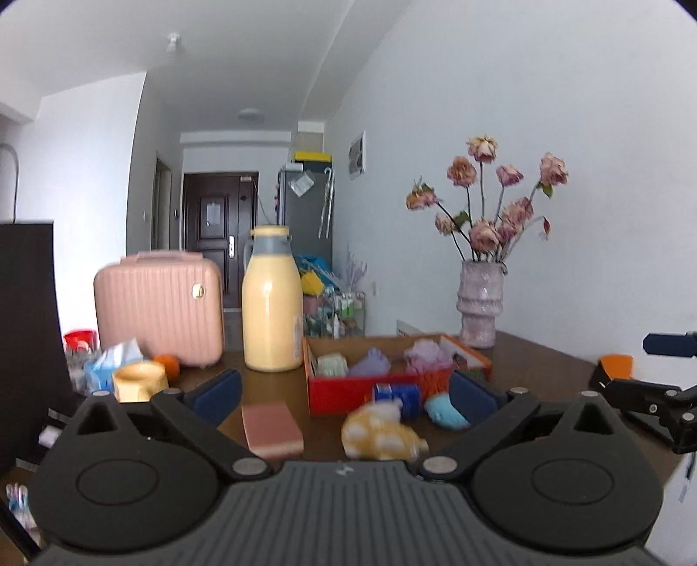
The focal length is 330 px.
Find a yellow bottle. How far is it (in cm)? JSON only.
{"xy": [272, 305], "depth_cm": 68.0}
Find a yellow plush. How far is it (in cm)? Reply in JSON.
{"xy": [381, 433], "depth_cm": 36.7}
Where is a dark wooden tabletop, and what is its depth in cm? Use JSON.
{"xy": [532, 362], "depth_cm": 72.9}
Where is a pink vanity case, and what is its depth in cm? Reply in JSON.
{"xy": [159, 305], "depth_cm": 61.1}
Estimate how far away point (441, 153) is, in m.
1.380
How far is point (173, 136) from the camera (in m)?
3.588
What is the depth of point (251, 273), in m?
0.689
